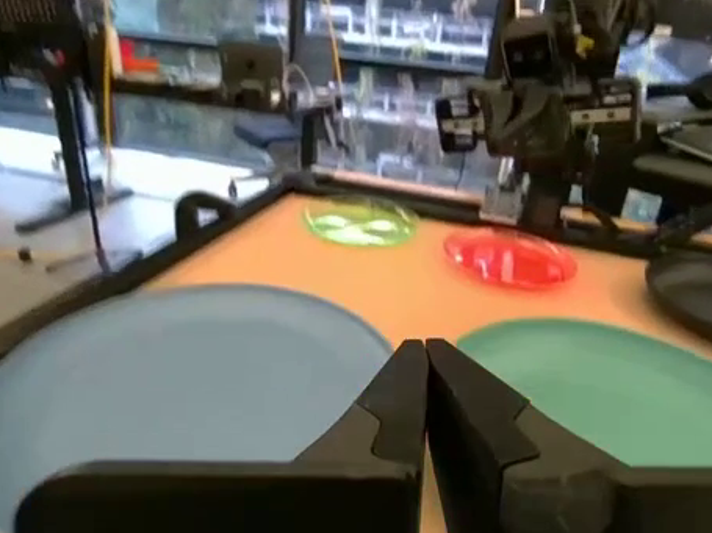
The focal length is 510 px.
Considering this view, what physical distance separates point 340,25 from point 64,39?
5.335ft

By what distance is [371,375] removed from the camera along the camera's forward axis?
1.164 ft

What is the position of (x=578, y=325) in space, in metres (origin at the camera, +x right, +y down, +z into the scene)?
(0.185, 0.050, 0.415)

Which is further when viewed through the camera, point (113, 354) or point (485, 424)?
point (113, 354)

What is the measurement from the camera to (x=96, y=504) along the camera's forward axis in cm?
3.6

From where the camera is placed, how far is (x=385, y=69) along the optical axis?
3162mm

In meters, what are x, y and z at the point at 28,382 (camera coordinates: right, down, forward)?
(-0.204, 0.072, 0.321)

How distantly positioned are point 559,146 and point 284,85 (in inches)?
71.06

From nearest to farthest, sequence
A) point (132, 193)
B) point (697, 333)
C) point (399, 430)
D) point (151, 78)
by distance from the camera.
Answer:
point (399, 430), point (697, 333), point (151, 78), point (132, 193)

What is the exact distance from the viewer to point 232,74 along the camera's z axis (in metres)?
2.12

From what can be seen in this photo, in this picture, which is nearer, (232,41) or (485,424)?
(485,424)

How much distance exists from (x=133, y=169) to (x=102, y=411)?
3.60 m

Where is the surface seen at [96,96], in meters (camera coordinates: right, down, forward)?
(-1.098, -0.722, 2.176)

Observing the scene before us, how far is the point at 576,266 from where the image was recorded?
568mm

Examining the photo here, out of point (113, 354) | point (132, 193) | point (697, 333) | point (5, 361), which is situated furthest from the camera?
point (132, 193)

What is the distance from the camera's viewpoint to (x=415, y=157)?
10.784 feet

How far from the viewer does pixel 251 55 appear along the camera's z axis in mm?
2125

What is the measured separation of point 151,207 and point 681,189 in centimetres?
275.0

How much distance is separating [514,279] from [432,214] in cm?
19.1

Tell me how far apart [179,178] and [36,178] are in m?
0.86

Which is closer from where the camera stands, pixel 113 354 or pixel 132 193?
pixel 113 354

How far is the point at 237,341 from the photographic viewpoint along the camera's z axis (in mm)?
398

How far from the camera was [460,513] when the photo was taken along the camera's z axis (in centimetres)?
7.5
